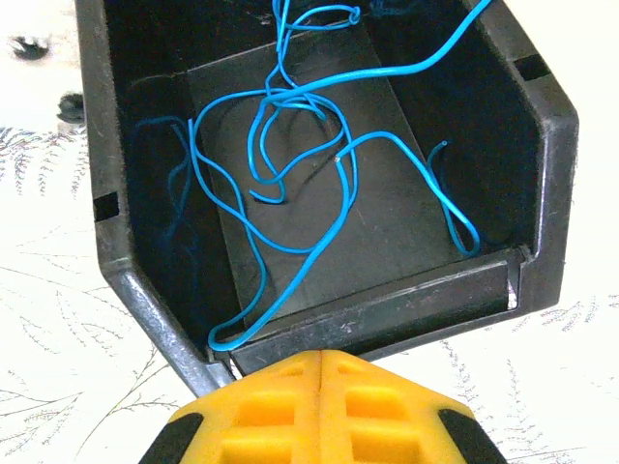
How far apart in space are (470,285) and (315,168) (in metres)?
0.089

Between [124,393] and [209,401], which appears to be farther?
[124,393]

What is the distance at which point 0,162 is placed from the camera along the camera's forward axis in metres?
0.200

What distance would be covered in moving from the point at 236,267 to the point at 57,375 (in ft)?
0.297

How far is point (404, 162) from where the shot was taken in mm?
171

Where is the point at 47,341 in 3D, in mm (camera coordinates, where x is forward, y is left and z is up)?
(167, 119, -49)

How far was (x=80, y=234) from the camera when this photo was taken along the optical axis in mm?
182

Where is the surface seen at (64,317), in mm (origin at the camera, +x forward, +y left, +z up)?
(169, 113, -39)

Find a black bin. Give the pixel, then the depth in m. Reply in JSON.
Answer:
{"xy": [545, 144], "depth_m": 0.091}

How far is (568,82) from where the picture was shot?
177 mm

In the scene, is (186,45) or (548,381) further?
(186,45)

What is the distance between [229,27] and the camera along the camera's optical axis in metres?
0.185

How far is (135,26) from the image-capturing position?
0.140 metres

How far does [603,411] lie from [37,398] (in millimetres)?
225

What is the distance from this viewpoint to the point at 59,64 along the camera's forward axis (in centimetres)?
16.7

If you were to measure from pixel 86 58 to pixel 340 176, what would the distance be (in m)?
0.104

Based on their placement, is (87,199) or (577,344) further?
(87,199)

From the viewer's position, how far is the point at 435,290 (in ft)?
0.375
